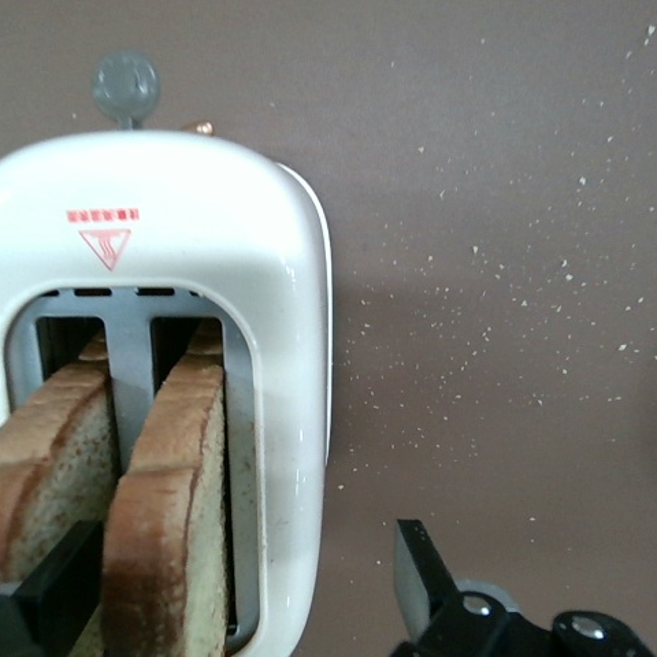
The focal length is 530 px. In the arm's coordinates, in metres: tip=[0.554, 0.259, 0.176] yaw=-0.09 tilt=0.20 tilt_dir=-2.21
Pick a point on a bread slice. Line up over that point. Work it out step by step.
Bread slice: at (43, 478)
Where the gripper would land: (261, 493)
Error right in the picture ≈ -0.053 m
Error up in the picture ≈ 0.029 m
Picture right, in the arm's axes = (cos(yaw), sin(yaw)) = (cos(-0.09), sin(-0.09)) = (0.996, -0.090)
Picture up, in the arm's axes = (-sin(yaw), cos(yaw)) = (0.090, 0.996)
Move = error right × picture right + error up × picture up = -0.053 × (0.996, -0.090) + 0.029 × (0.090, 0.996) = (-0.050, 0.034) m
New position = tip + move = (0.554, 0.259) + (-0.050, 0.034) = (0.504, 0.293) m
Distance to move = √((-0.050)² + 0.034²) = 0.060 m
Lined up before the move (within 0.02 m)? 0.060 ≥ 0.02, so no
